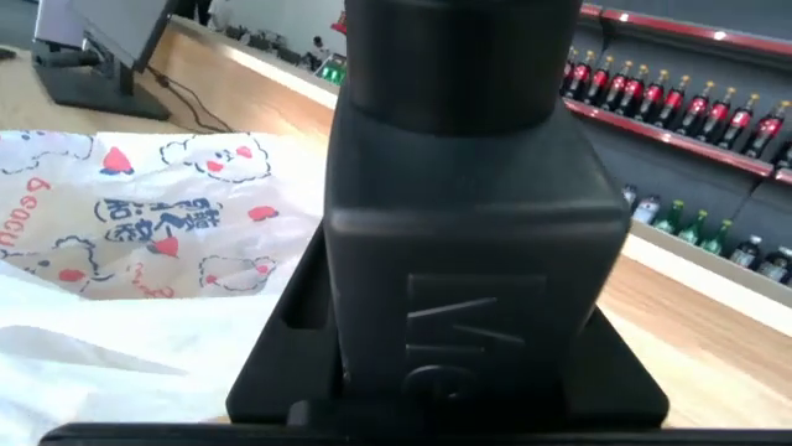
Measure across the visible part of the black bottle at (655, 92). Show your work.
Actual size ≈ 22.4 cm
Edges: (643, 120), (666, 70)
Size in pixels = √((666 - 643)² + (120 - 70)²) = 55 px
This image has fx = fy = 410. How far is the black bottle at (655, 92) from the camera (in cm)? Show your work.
Depth = focal length · actual size / size in pixels = 410 · 22.4 / 55 = 167.0 cm
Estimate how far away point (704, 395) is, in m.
0.360
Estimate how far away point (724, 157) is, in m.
1.511
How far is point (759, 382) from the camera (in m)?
0.336
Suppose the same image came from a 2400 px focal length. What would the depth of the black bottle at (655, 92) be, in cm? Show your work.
Depth = focal length · actual size / size in pixels = 2400 · 22.4 / 55 = 977.5 cm
